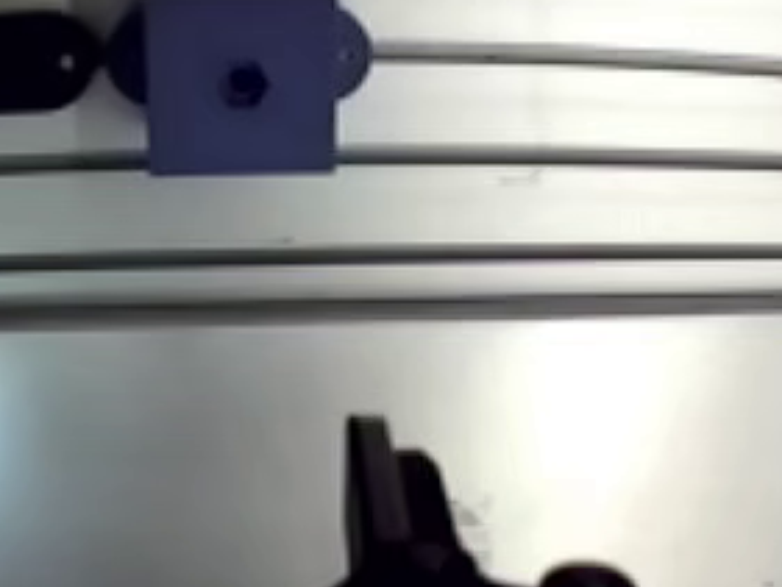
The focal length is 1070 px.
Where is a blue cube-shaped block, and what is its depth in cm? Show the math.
Pixel: (240, 26)
Edges: (148, 76), (334, 70)
Apparent size = √((334 - 148)² + (76 - 70)²) = 186 px
Real size ≈ 7.3 cm
Distance = focal length · real size / apparent size = 1070 · 7.3 / 186 = 42.0 cm
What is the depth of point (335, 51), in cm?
40.6
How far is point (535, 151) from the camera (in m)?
0.503
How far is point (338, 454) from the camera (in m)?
0.555
